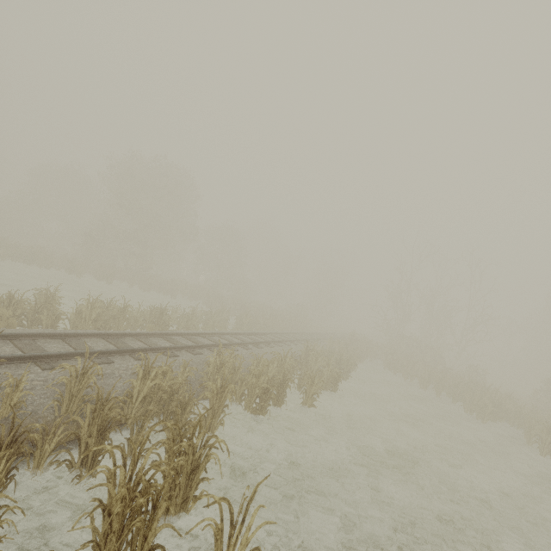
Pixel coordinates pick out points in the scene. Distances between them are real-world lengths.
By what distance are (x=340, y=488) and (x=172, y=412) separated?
4.67m

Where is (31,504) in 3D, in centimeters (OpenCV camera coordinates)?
(-392, 367, 442)

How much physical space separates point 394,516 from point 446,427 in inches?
382

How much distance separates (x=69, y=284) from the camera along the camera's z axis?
72.4 feet

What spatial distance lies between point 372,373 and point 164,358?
692 inches

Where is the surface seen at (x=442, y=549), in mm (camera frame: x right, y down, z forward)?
(3626, 5937, 5965)

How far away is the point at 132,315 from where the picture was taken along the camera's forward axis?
1373 centimetres

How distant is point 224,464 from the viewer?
21.9 feet

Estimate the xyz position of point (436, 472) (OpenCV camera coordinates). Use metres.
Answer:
(5.45, 6.64, 9.30)

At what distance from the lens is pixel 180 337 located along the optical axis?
12.6 metres

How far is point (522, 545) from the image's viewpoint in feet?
22.5

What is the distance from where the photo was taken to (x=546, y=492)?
33.1 feet

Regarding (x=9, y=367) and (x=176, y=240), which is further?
(x=176, y=240)

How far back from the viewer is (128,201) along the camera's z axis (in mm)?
27922

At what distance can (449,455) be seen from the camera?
11.0m

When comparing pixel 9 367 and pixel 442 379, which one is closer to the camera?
pixel 9 367

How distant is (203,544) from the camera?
456 centimetres

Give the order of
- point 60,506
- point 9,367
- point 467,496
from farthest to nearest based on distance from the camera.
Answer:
point 467,496 → point 9,367 → point 60,506

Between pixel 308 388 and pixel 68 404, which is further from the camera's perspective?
pixel 308 388

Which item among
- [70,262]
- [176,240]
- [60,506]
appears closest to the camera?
[60,506]
